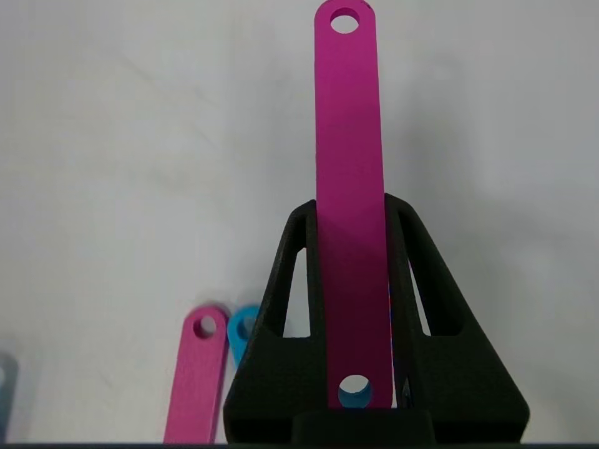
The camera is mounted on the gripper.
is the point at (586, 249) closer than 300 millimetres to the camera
Yes.
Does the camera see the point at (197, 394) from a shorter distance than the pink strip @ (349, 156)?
No.
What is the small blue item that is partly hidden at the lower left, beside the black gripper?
It appears to be a blue strip with a rounded end and a hole in it.
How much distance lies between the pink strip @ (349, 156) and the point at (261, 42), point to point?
Approximately 101 millimetres.
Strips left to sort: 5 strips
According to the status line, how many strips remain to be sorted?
5 strips
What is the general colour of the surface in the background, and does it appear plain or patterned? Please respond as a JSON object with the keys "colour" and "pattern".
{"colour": "white", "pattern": "plain"}
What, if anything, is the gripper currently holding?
A long magenta strip
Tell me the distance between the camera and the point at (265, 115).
Approximately 186 millimetres.
